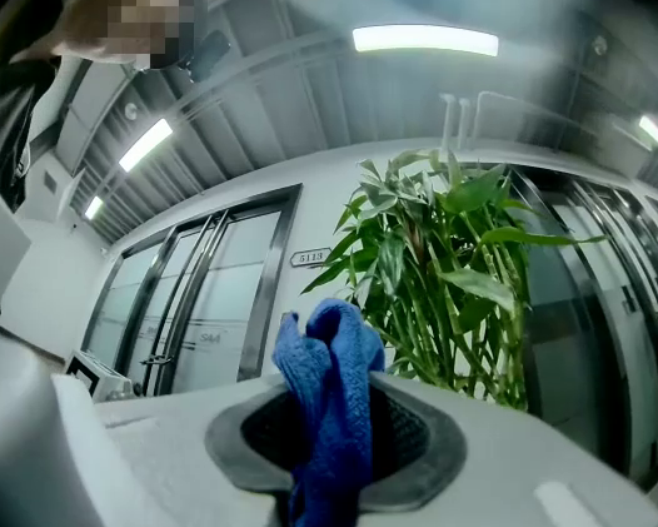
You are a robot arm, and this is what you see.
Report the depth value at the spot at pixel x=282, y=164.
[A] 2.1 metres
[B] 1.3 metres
[A]
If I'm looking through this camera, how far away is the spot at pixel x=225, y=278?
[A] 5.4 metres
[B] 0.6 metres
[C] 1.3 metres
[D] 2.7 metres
[C]
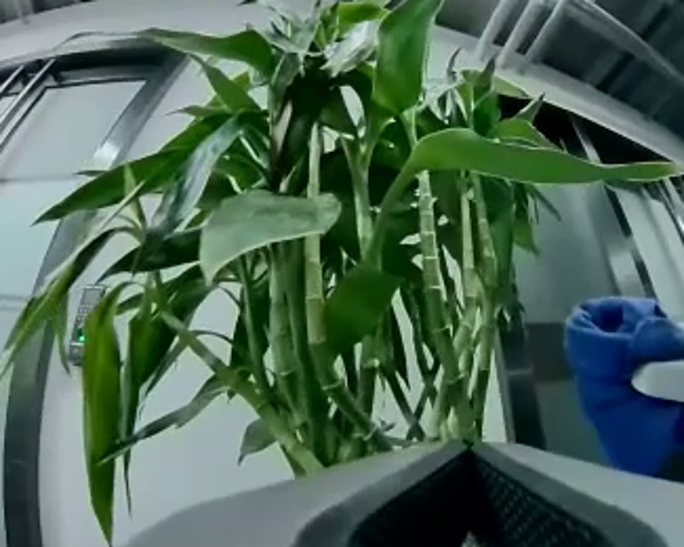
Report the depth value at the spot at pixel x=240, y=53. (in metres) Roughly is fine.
0.3 metres
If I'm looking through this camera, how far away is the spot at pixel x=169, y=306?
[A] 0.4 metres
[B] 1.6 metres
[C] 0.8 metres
[A]
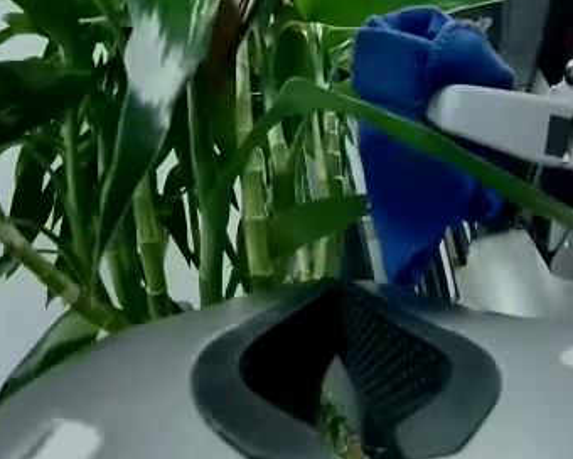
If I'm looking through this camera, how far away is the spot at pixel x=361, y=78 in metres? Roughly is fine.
0.1 metres
